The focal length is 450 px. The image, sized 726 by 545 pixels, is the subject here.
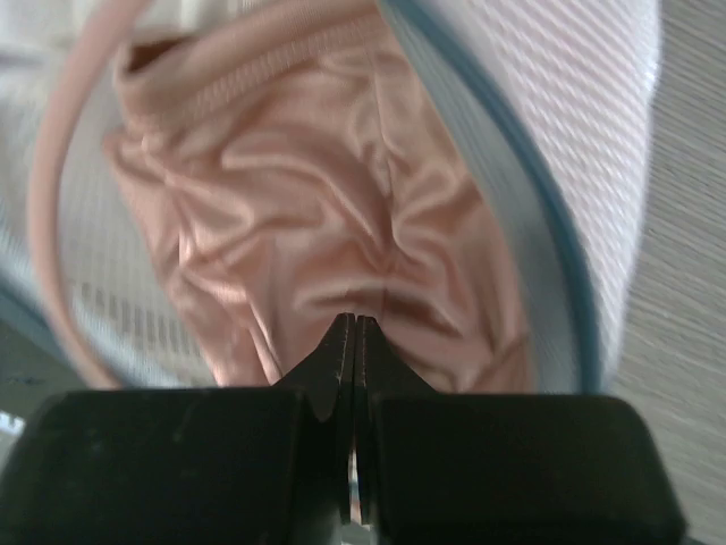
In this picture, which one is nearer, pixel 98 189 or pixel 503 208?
pixel 503 208

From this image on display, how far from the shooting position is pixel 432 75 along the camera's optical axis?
0.146 meters

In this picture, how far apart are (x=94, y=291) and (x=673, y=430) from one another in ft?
1.074

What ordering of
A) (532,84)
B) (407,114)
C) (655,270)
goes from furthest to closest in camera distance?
1. (655,270)
2. (407,114)
3. (532,84)

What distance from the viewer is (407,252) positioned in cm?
16.9

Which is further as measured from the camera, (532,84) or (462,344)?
(462,344)

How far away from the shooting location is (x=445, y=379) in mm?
168

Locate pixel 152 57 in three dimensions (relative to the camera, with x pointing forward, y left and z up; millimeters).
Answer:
(171, 82, 83)

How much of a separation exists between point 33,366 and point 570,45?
34.3 centimetres

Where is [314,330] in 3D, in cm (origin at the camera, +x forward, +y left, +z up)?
(17.1, 1.9, -2.3)

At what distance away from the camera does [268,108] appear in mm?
171

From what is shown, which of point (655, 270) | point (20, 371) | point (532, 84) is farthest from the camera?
point (20, 371)

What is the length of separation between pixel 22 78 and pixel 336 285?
0.165 meters

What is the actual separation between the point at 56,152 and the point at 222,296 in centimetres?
11.3

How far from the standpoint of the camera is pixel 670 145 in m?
0.178

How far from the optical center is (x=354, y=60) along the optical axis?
0.162 m

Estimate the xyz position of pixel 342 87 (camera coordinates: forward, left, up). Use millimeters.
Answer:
(166, 8, 69)

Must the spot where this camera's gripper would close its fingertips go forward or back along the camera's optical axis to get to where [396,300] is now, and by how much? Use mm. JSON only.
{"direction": "forward", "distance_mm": 22}

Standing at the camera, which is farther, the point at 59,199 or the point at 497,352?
the point at 59,199

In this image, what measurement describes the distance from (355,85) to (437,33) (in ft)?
0.123

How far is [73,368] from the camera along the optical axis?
281 mm

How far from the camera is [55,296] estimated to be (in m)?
0.226

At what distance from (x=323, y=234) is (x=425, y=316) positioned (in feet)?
0.165

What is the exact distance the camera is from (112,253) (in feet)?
0.727

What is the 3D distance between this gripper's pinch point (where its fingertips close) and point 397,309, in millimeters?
28

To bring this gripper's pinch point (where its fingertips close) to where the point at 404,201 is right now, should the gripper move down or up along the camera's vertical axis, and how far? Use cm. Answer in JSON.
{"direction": "up", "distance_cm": 4.5}

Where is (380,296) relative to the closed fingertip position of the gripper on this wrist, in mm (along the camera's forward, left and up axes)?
(22, -9, 8)
